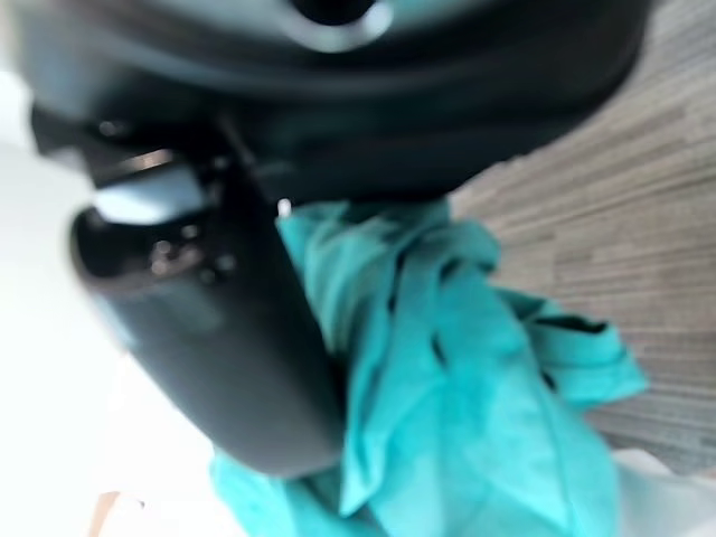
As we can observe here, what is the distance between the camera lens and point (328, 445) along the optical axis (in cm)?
8.9

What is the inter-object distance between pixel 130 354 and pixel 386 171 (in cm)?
7.3

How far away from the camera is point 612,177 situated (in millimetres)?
669

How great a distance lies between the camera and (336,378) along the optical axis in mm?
93

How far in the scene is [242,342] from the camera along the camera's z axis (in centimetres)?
6.9

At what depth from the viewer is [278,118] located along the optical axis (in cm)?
6.6

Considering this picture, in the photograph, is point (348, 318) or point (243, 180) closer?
point (243, 180)

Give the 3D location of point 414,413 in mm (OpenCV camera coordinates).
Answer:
(16, 36, 90)

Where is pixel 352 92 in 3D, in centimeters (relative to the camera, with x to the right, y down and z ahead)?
(-0.1, -3.4, 6.1)

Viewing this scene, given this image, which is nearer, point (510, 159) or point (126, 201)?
point (126, 201)

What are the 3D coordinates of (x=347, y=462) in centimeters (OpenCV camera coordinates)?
(-0.2, 4.9, 9.0)

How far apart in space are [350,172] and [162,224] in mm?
46

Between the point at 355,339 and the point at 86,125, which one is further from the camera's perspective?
the point at 355,339

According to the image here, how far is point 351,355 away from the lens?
0.298 ft

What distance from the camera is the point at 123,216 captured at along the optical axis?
0.204 ft

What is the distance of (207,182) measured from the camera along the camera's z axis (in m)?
0.062

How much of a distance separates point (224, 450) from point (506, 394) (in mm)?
74

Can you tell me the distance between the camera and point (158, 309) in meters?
0.061

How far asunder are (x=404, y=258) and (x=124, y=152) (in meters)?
0.066

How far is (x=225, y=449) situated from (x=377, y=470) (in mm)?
39

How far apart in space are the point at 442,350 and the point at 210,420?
6.1cm
